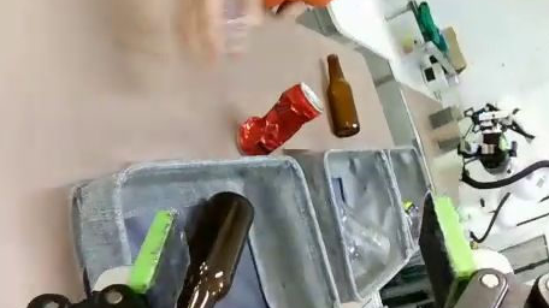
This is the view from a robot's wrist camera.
Could you tell me the width of the dented red metal can near (278, 122)? Answer in a sentence.

It measures about 0.047 m.

In the actual world, the dented red metal can near (278, 122) is how far from the table near (24, 105)? Tell me briefly.

roughly 0.325 m

How long is the dented red metal can near (278, 122) please? Answer in a sentence.

It measures roughly 0.128 m.

